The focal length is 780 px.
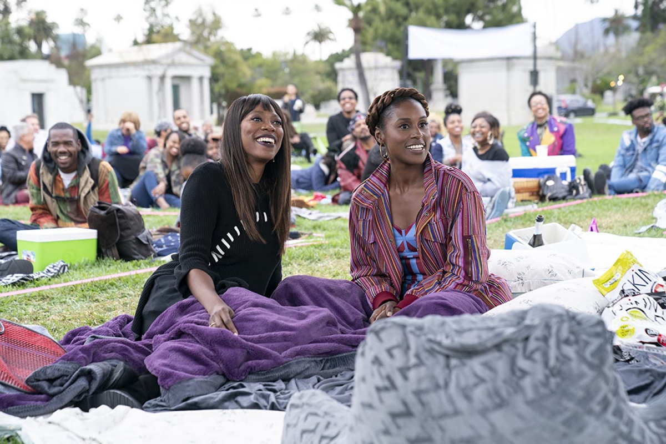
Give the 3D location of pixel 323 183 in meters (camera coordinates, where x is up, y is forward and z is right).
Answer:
(0.62, 12.45, -0.15)

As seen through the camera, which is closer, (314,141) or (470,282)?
(470,282)

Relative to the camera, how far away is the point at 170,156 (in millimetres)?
10609

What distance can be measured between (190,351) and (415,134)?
159 centimetres

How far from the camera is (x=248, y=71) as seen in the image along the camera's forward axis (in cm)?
4375

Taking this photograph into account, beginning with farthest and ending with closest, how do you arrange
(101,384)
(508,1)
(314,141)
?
(508,1), (314,141), (101,384)

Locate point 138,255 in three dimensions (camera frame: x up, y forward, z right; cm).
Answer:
(-30, 696, -174)

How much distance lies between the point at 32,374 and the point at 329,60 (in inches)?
2491

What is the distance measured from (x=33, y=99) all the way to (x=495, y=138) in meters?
28.6

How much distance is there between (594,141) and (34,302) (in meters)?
23.1

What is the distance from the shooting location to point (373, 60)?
132 ft

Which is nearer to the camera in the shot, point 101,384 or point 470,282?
point 101,384

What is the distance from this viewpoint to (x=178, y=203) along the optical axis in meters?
10.7

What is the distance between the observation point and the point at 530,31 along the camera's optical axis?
55.8 feet

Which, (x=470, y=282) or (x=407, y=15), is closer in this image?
(x=470, y=282)

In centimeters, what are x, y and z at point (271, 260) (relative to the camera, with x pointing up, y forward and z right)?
(-20, 412, -33)

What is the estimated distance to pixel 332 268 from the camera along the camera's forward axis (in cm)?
647

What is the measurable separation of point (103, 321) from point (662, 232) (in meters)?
5.07

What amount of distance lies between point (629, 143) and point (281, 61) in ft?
158

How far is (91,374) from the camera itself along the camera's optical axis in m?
3.30

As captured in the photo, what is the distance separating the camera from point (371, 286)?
407cm

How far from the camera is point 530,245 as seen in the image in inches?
218

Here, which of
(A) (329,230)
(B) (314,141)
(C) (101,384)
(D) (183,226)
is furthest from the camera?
(B) (314,141)
